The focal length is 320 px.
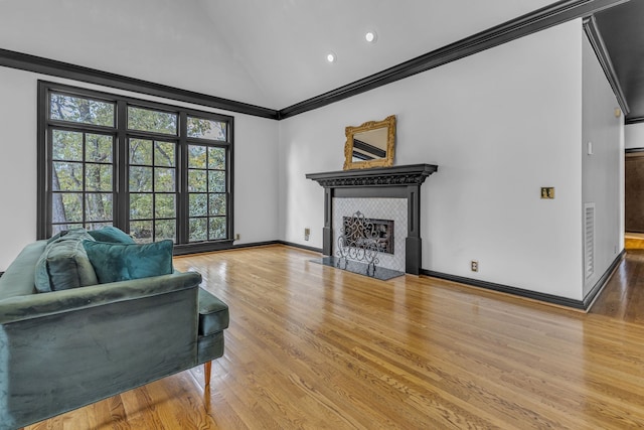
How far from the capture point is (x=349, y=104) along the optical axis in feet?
17.8

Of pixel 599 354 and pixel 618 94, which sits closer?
pixel 599 354

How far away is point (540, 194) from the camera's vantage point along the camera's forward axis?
3.25 meters

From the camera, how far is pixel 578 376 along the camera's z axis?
190 cm

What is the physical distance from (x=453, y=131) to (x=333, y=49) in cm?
227

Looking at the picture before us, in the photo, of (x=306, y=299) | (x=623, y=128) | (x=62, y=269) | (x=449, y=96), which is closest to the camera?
(x=62, y=269)

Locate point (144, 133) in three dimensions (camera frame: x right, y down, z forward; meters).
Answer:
(-2.90, -1.33, 5.24)

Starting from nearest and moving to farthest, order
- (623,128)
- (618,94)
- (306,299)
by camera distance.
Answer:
(306,299) → (618,94) → (623,128)

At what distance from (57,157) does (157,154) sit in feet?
4.34

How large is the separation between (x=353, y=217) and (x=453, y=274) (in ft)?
5.83

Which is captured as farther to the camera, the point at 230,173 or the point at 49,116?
the point at 230,173

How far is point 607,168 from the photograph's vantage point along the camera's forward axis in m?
4.25

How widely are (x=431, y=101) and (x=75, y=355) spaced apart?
4.31 meters

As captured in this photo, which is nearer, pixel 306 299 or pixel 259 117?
pixel 306 299

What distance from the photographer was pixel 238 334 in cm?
247

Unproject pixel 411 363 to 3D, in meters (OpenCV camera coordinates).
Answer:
(0.57, 0.94, 2.04)

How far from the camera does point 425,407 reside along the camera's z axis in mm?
1607

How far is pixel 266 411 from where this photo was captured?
1.58 m

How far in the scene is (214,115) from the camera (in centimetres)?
600

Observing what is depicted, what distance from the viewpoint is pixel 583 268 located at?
3.03 meters

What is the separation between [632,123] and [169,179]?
9548 millimetres

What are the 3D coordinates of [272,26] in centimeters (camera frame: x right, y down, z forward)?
(-81, -304, 518)

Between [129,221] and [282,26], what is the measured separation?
393 cm
